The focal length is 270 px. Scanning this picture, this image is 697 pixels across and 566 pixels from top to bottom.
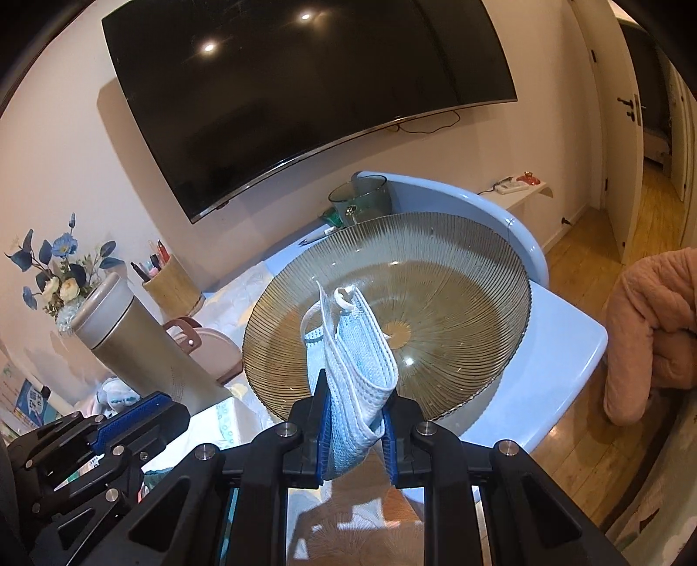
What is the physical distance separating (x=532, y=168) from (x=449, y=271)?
3.319 ft

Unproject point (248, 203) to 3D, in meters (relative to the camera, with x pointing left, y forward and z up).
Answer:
(0.215, 0.507, 0.222)

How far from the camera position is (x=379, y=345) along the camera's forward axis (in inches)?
4.20

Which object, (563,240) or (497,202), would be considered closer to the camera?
(497,202)

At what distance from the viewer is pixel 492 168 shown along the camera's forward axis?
0.750 m

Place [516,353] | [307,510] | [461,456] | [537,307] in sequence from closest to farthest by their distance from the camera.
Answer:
[461,456], [307,510], [516,353], [537,307]

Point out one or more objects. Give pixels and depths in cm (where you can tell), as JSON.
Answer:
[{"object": "glass bowl", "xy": [458, 270]}, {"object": "face mask", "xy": [355, 348], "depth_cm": 11.1}]

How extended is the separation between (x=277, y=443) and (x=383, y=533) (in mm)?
145

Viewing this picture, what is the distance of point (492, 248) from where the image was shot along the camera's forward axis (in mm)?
247

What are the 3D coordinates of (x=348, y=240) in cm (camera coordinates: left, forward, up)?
(0.3, 34.5, 8.9)

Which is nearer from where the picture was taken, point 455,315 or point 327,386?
point 327,386

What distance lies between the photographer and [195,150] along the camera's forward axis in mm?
328

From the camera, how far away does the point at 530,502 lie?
0.045 m

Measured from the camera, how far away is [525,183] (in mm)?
747

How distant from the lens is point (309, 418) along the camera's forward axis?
86 millimetres

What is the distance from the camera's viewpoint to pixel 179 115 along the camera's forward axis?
28.0 centimetres

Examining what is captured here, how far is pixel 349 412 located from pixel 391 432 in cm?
1.9

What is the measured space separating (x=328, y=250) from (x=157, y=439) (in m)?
0.292
